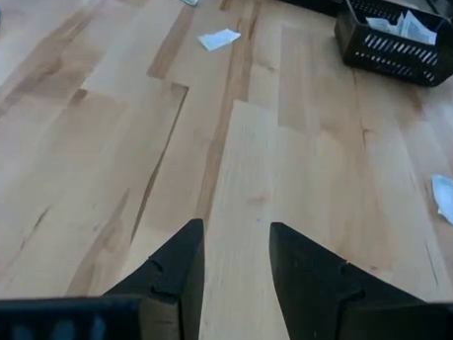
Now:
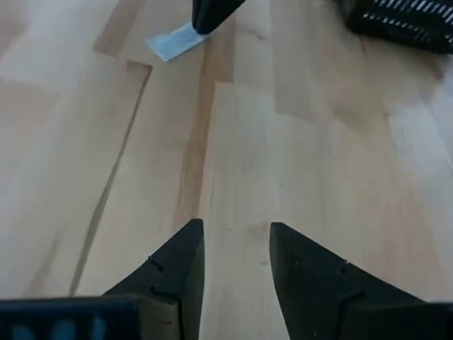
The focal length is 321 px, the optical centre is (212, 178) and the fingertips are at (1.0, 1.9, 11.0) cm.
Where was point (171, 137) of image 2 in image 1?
[198, 141]
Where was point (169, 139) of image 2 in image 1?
[197, 142]
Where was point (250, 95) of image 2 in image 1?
[259, 111]
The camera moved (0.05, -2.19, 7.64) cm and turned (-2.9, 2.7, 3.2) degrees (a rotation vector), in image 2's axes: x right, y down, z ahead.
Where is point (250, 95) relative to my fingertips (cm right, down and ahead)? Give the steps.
Same point in image 1: (259, 111)
Lens distortion: small, but the parallax is too slight for a reliable depth
Estimated depth ≈ 22.2 cm
Right of the camera = (x - centre x) * depth / focal length = (250 - 212) * 22.2 / 321 = 2.6 cm
Down from the camera = (y - centre y) * depth / focal length = (95 - 178) * 22.2 / 321 = -5.7 cm
From the fingertips = (right, down, depth) - fingertips = (2.6, -5.7, 22.2) - (1.0, 1.9, 11.0) = (1.6, -7.6, 11.2) cm
Between the fingers? no
